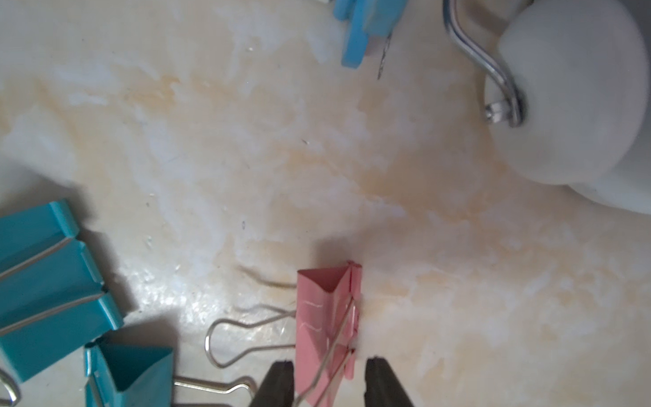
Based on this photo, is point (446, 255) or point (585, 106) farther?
point (446, 255)

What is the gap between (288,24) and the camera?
0.342 ft

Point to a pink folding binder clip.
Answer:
(326,320)

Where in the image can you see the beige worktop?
(496,320)

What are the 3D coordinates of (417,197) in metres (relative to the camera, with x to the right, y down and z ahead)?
(0.037, -0.002, 0.121)

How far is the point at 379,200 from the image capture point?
120 mm

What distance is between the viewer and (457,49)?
11.0 centimetres

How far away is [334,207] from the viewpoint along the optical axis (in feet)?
0.39

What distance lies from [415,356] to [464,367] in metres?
0.03

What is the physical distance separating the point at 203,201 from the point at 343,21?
0.08m

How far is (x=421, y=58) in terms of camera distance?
0.11 m

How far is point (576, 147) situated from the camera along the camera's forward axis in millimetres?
76

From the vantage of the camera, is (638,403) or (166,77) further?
(638,403)

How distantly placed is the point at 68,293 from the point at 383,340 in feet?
0.41

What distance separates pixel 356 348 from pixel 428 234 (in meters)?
0.06

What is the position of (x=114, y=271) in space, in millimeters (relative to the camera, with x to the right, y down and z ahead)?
(-84, 25, 118)

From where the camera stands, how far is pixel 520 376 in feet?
0.48

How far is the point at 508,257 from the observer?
0.13 m
